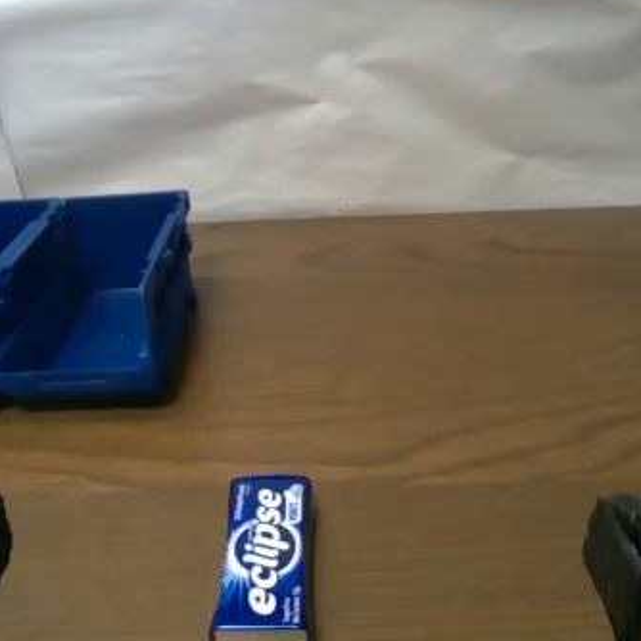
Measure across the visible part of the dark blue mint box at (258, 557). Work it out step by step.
Real span ≈ 3.6 cm
Opposite edges: (225, 557), (311, 557)
Span in pixels = 311 - 225 = 86 px
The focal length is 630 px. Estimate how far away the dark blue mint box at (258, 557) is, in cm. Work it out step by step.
Distance = focal length · real span / span in pixels = 630 · 3.6 / 86 = 26.4 cm
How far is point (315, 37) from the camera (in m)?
0.52
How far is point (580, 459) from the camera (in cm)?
33.0
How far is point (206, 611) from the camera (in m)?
0.27
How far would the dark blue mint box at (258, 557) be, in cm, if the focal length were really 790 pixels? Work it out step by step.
Distance = focal length · real span / span in pixels = 790 · 3.6 / 86 = 33.1 cm
